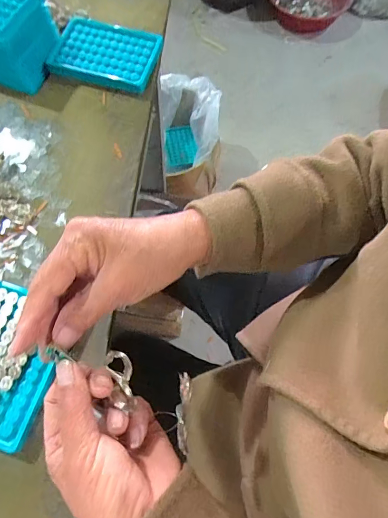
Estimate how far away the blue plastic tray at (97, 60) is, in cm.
49.8
